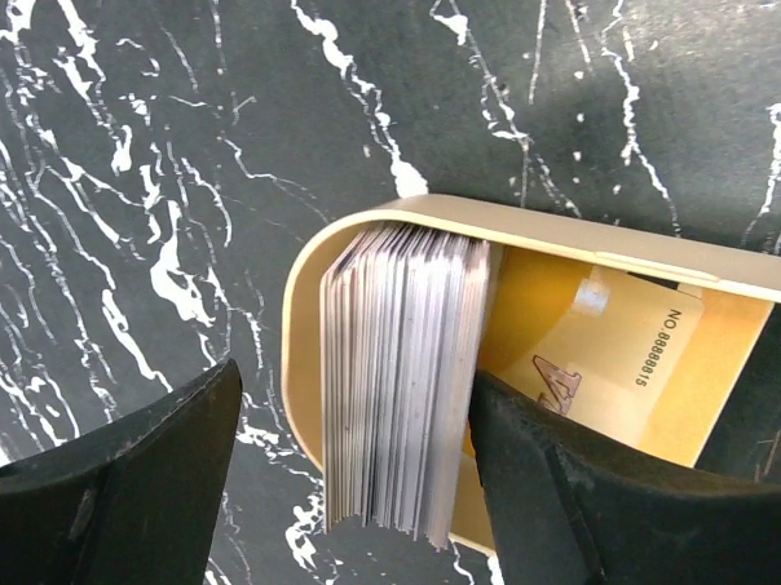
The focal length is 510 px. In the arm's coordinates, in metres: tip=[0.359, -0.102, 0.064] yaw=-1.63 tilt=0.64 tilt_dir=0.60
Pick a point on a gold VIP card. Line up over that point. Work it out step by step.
Gold VIP card: at (632, 355)
Spot straight below the gripper: (351, 377)
Offset right in the picture ≈ 0.074 m
Offset up in the picture ≈ 0.006 m
Picture right, in the arm's axes = (cos(yaw), sin(yaw)) = (cos(-1.63), sin(-1.63)) = (-0.059, -0.998)
Picture up, in the arm's axes = (-sin(yaw), cos(yaw)) = (0.998, -0.059)
Move = offset right × picture right + offset up × picture up = 0.074 × (-0.059, -0.998) + 0.006 × (0.998, -0.059) = (0.002, -0.074) m
New position = tip + move = (0.359, -0.102) + (0.002, -0.074) = (0.361, -0.176) m
Distance to move = √(0.002² + (-0.074)²) = 0.074 m
Lined up before the move (within 0.02 m)? 0.074 ≥ 0.02, so no
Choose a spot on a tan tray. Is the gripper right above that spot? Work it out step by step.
Tan tray: at (716, 267)
Spot straight below the gripper: (351, 377)
Offset right in the picture ≈ 0.084 m
Offset up in the picture ≈ 0.041 m
Picture right, in the arm's axes = (cos(yaw), sin(yaw)) = (cos(-1.63), sin(-1.63)) = (-0.059, -0.998)
Picture up, in the arm's axes = (-sin(yaw), cos(yaw)) = (0.998, -0.059)
Move = offset right × picture right + offset up × picture up = 0.084 × (-0.059, -0.998) + 0.041 × (0.998, -0.059) = (0.036, -0.086) m
New position = tip + move = (0.359, -0.102) + (0.036, -0.086) = (0.395, -0.188) m
Distance to move = √(0.036² + (-0.086)²) = 0.093 m
Lined up (within 0.02 m)? 0.093 ≥ 0.02, so no
